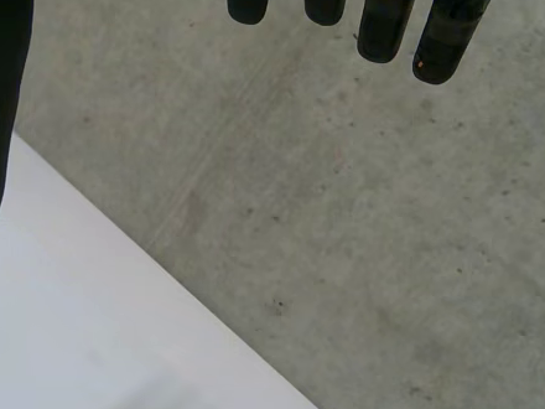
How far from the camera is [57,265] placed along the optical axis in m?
0.564

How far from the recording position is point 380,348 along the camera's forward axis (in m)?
0.651

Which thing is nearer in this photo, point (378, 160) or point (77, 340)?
point (77, 340)

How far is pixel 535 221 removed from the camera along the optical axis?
0.596 m

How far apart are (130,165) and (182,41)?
0.204 meters

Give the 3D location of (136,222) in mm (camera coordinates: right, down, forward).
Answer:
(-211, 28, 743)

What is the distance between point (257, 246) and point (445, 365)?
0.926 ft

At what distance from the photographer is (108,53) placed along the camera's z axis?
2.446 feet

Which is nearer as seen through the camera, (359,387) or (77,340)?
(77,340)

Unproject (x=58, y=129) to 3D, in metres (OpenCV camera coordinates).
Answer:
(-0.354, -0.124, 0.777)

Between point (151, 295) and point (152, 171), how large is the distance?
194 millimetres

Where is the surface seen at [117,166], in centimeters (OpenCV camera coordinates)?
(-24.5, -5.9, 74.9)

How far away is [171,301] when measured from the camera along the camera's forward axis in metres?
0.660

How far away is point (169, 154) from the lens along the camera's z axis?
0.723 metres

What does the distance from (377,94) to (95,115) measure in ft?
1.417

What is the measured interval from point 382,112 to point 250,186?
20.2cm

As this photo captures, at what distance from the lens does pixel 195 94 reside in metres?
0.707

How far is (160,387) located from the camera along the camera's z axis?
19.69 inches

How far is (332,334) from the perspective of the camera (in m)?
0.667

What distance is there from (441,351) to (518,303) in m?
0.108
